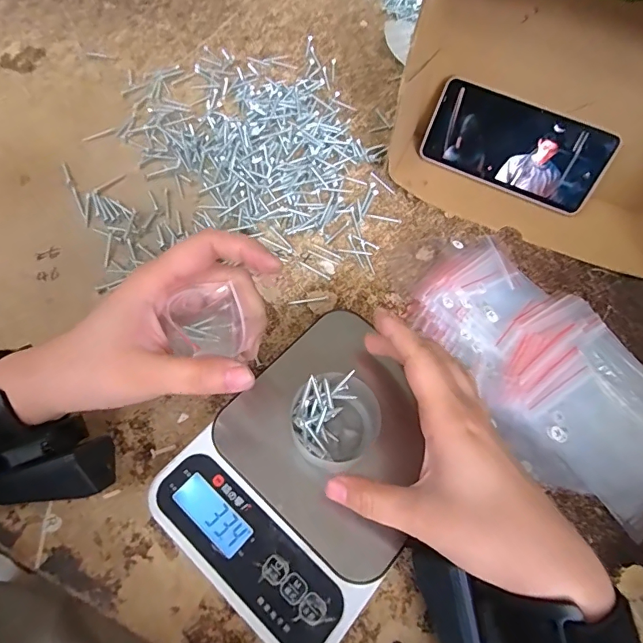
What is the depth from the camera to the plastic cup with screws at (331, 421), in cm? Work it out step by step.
Edges: (336, 372), (336, 471)
Real size parallel to the image plane: about 6.3 cm
Size in the image = 471 - 372 = 99 px
Focal length: about 440 px
Distance from the camera = focal length * real size / size in the image = 440 * 6.3 / 99 = 28.0 cm
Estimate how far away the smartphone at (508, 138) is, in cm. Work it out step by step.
Edges: (434, 111), (602, 174)
Real size parallel to the image plane: about 17.1 cm
Size in the image = sqrt((602 - 434)^2 + (174 - 111)^2) = 179 px
Distance from the camera = focal length * real size / size in the image = 440 * 17.1 / 179 = 42.0 cm
